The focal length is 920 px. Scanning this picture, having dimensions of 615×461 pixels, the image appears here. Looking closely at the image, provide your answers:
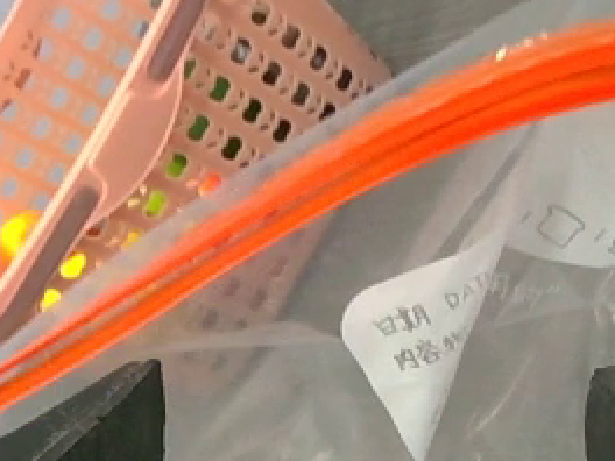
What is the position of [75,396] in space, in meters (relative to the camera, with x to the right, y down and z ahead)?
(-0.032, 0.024, 0.131)

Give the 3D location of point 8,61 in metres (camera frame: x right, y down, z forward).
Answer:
(-0.181, -0.102, 0.580)

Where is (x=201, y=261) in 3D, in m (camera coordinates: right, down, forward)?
(-0.019, 0.006, 0.168)

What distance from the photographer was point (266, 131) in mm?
492

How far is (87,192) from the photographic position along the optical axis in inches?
17.06

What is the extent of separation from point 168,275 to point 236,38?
12.26 inches

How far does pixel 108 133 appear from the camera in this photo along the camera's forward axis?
42.9 cm

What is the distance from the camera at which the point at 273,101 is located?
19.27 inches

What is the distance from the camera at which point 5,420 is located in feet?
0.59

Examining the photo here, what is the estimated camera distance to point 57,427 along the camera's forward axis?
11.6 centimetres

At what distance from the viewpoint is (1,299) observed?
43.1cm

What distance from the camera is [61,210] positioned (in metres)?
0.43

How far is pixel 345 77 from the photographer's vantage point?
20.54 inches
